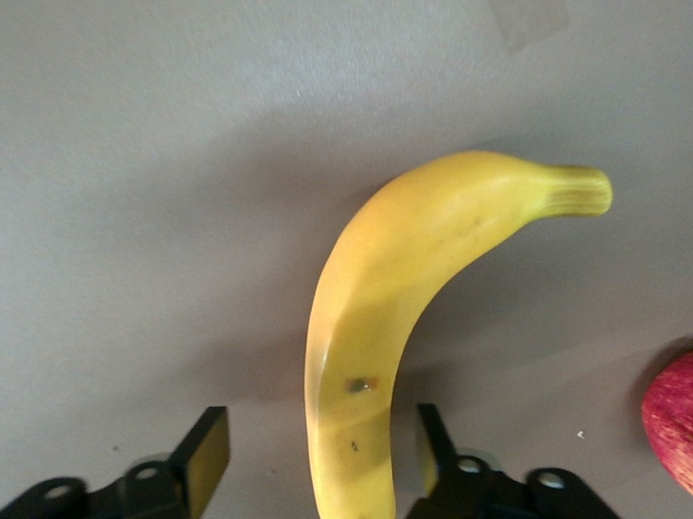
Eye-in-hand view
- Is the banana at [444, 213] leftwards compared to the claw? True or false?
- false
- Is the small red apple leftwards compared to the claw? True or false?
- false
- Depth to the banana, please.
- 13.1cm
